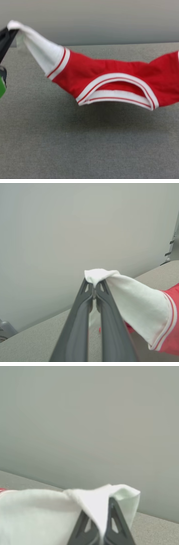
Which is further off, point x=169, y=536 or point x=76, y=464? point x=76, y=464
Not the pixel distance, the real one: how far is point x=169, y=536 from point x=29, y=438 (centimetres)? 54.5 centimeters
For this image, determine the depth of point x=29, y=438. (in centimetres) 77.7 centimeters
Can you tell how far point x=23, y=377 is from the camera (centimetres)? 66.3 centimeters
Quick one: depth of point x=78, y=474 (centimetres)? 76.0 centimeters
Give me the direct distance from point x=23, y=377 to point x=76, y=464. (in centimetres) 29.8 centimeters
